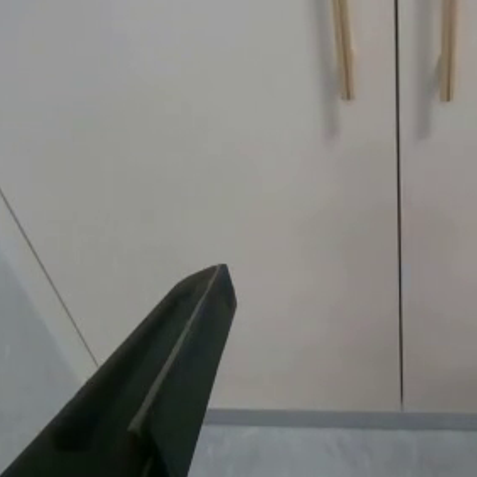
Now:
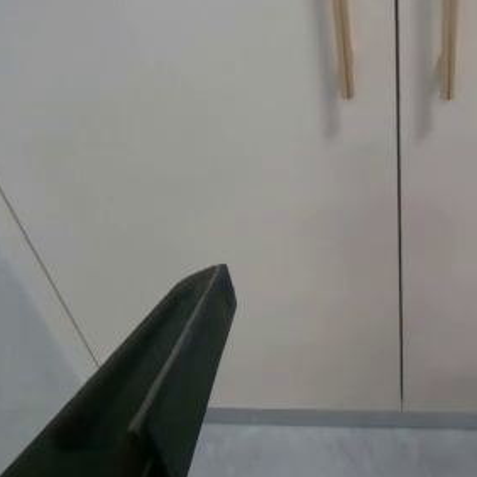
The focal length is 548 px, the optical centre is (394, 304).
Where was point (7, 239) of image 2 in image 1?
[7, 241]
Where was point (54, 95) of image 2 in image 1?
[54, 97]
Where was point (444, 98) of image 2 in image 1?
[443, 101]
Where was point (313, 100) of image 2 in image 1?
[313, 102]
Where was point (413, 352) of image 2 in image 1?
[413, 354]
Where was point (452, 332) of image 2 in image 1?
[452, 333]
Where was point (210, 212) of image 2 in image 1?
[210, 214]
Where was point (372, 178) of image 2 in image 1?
[372, 180]
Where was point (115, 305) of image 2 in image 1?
[115, 306]
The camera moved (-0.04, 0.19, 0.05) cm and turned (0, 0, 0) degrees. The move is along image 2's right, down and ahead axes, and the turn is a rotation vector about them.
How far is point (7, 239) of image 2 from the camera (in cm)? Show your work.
Match in image 1: (7, 241)
Lens distortion: too large to triangulate
Estimated depth ≈ 56.0 cm
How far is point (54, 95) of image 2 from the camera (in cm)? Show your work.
Match in image 1: (54, 97)
Lens distortion: too large to triangulate
Estimated depth ≈ 46.3 cm
